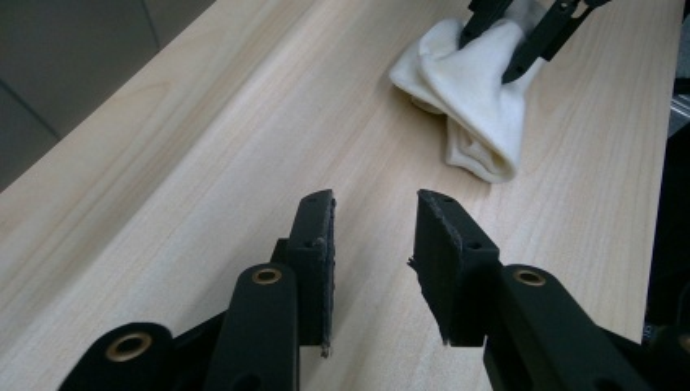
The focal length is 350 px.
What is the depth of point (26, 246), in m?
0.127
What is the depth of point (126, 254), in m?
0.131
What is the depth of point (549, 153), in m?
0.180
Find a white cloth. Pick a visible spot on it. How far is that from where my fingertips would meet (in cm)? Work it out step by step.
Where the fingertips would meet: at (375, 219), depth ≈ 11.4 cm
White cloth: at (449, 77), depth ≈ 15.3 cm
Forward = object depth − fingertip depth = 15.3 − 11.4 = 3.9 cm
Right of the fingertips ≈ 3.6 cm
Down from the fingertips ≈ -5.9 cm
Straight-line distance = √(forward² + right² + down²) = √(3.9² + 3.6² + (-5.9)²) = 7.9 cm
